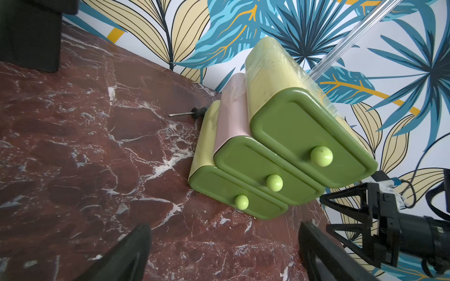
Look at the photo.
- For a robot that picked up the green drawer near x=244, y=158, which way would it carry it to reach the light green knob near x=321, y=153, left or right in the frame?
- right
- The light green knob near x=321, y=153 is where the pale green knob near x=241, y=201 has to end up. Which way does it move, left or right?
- right
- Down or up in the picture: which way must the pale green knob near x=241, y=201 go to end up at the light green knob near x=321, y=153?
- up
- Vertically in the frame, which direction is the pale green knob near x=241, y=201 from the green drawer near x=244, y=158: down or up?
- down
